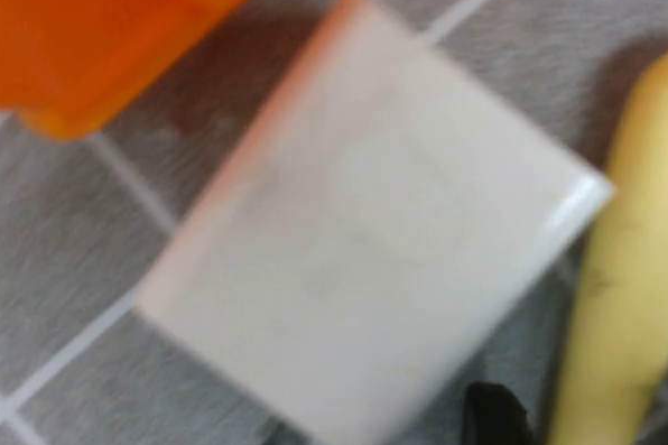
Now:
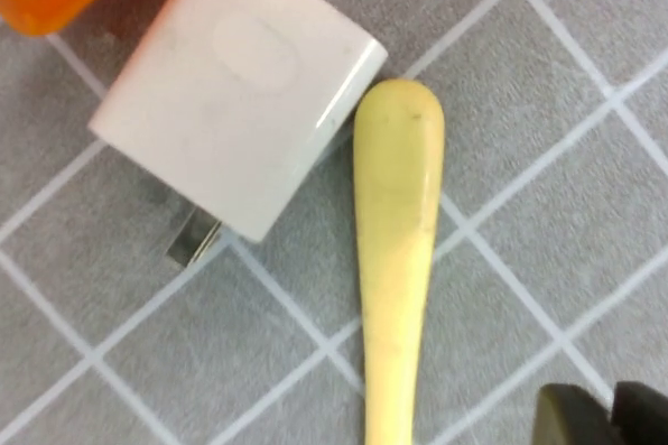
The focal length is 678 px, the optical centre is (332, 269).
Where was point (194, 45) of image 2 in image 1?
[301, 187]
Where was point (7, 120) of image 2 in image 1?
[25, 244]
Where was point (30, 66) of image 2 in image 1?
[57, 172]
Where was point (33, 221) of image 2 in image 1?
[61, 380]
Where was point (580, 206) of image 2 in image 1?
out of view
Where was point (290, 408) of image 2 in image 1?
out of view
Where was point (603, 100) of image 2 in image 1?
out of view
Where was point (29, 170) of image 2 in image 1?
[56, 313]
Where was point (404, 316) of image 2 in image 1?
out of view
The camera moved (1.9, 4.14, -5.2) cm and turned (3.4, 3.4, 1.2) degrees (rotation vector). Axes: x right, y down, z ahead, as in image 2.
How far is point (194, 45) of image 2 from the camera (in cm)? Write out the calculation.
In image 1: (301, 187)
Lens distortion: small
Without the rotation = (301, 187) rotated by (-3.4, -3.4, -1.2) degrees = (260, 228)
Disparity in y = 228 - 45 = 183 px
Pixels from centre = 228 - 269 = -41 px
Depth = (focal length * move down - pixels from centre * move ahead) / disparity = (678 * 4.14 - (-41) * (-5.2)) / 183 = (2806.92 - 213.2) / 183 = 2593.72 / 183 = 14.2 cm
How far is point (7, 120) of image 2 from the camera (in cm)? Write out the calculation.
In image 1: (25, 244)
Lens distortion: small
Without the rotation = (25, 244) rotated by (-3.4, -3.4, -1.2) degrees = (-25, 291)
Disparity in y = 291 - 120 = 171 px
Pixels from centre = 291 - 269 = 22 px
Depth = (focal length * move down - pixels from centre * move ahead) / disparity = (678 * 4.14 - 22 * (-5.2)) / 171 = (2806.92 - (-114.4)) / 171 = 2921.32 / 171 = 17.1 cm
